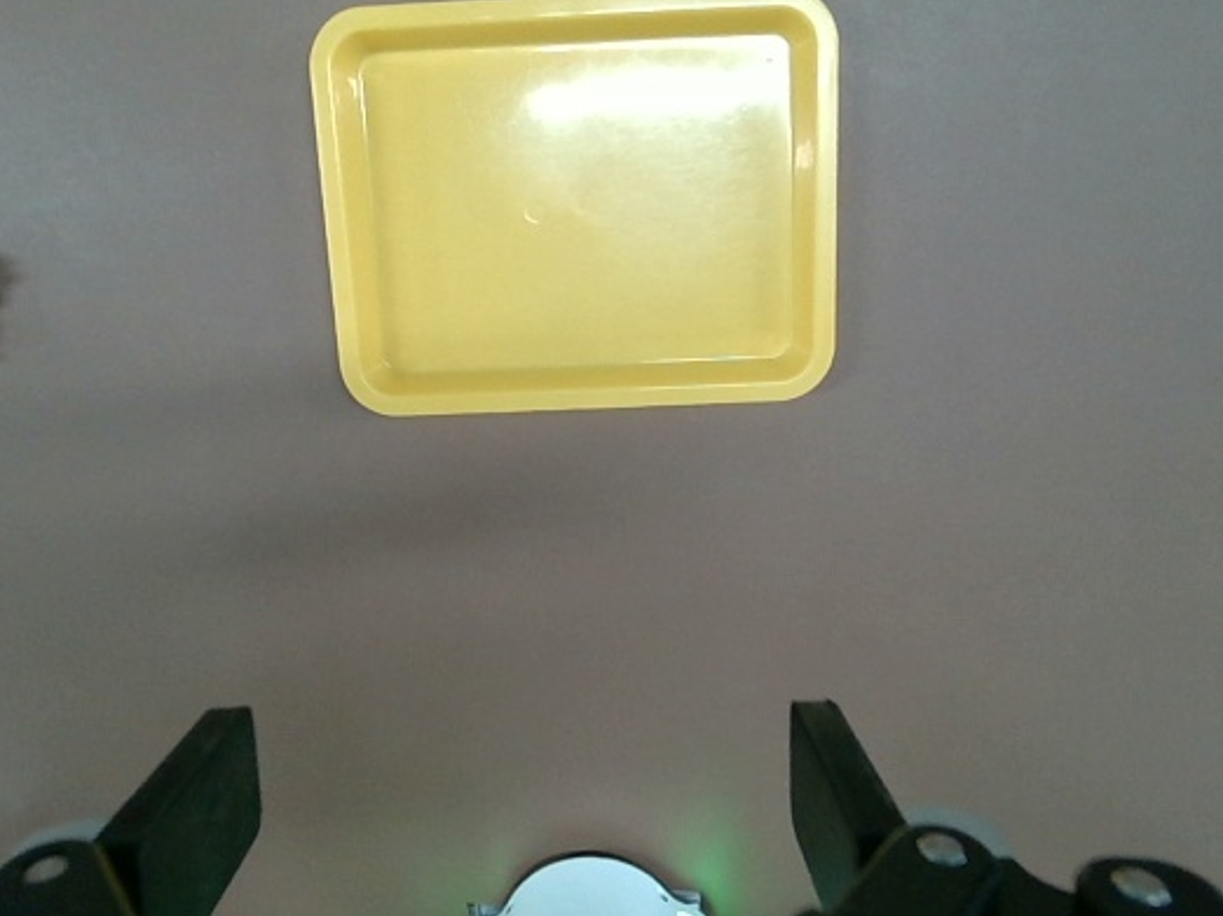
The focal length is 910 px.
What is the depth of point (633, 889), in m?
0.705
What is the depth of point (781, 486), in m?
0.650
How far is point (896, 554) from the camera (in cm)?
65.9
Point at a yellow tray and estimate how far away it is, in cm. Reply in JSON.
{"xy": [582, 186], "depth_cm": 60.9}
